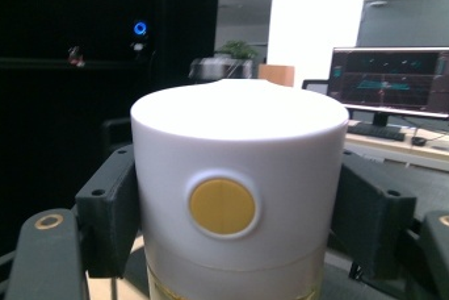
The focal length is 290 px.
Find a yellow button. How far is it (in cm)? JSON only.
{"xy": [222, 207], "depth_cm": 6.8}
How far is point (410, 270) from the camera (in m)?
0.071
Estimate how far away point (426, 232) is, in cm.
6.5
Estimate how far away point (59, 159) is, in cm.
131.5
